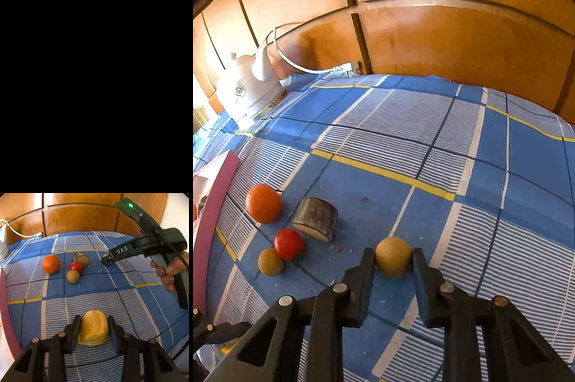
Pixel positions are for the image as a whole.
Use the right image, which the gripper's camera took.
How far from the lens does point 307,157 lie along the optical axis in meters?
0.199

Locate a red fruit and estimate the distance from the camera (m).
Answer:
(288, 244), 0.123 m

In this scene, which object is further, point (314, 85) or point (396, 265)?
point (314, 85)

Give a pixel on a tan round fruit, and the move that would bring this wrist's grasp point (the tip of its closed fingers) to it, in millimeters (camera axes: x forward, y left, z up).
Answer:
(393, 260), offset (-22, 2, 4)

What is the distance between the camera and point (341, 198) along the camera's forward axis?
16.0 cm

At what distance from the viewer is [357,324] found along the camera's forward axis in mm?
61

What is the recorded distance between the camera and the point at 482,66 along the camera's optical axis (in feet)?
0.717

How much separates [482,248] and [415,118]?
0.530 ft

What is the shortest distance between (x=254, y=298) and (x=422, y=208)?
179 millimetres

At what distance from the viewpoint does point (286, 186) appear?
0.182 m

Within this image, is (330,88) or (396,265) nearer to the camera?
(396,265)

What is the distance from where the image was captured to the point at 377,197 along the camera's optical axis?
154 mm

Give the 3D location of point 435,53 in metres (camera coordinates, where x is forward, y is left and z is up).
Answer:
(0.242, -0.087, 0.247)

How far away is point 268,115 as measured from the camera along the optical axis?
0.308 metres

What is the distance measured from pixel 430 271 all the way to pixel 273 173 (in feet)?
0.691

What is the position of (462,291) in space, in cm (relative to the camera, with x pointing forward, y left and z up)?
(6.9, -3.7, -4.7)

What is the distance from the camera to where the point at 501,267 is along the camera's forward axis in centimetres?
10.4

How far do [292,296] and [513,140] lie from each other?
0.888 feet

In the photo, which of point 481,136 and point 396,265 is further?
point 481,136
